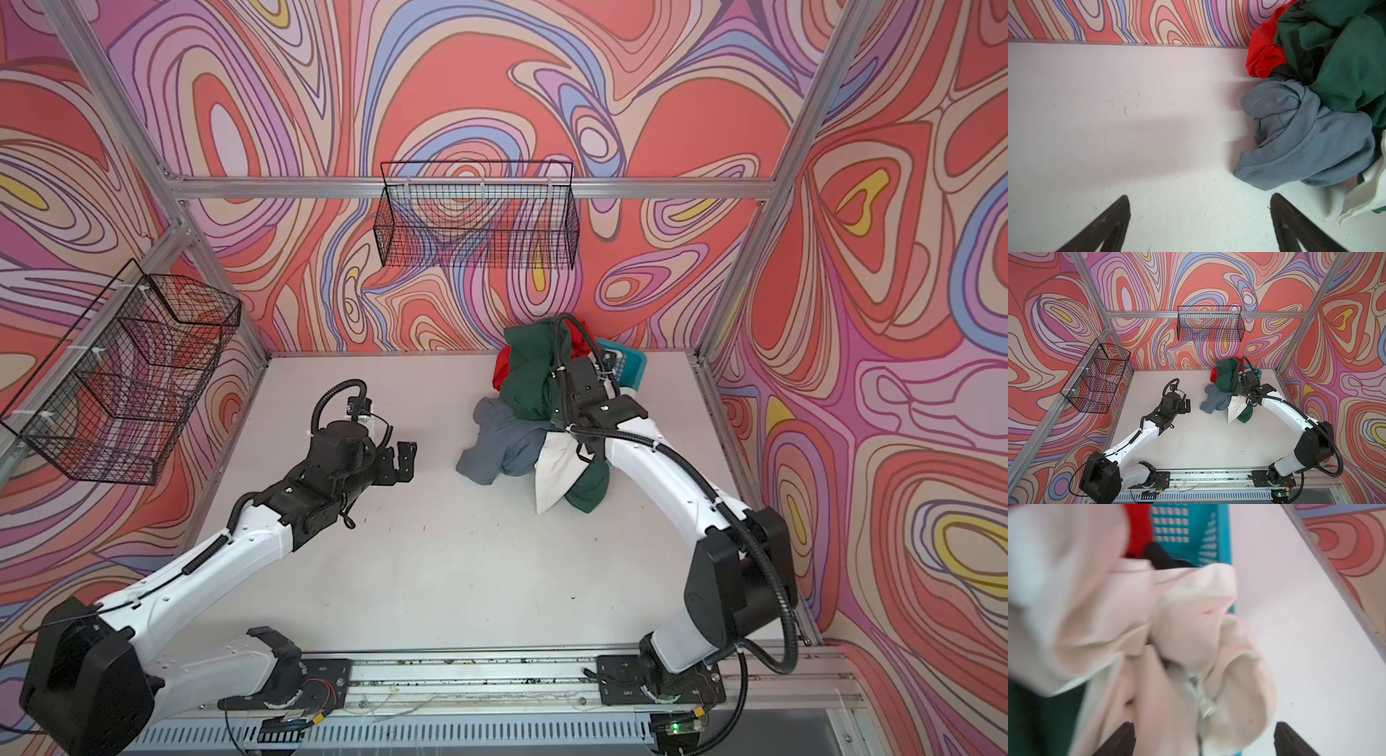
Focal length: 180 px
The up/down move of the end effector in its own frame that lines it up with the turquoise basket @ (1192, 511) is 11cm up.
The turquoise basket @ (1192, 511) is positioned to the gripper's left.
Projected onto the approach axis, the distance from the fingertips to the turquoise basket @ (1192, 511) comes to 24cm.
